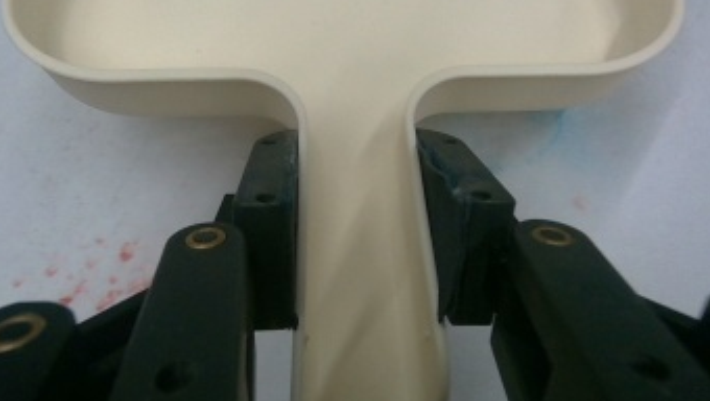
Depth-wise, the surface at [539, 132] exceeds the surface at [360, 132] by 0.037 m.
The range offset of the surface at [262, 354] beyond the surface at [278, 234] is 0.063 m.
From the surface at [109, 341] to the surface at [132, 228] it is 0.094 m.
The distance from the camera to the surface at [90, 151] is 0.154 m.
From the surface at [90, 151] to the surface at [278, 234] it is 0.116 m.
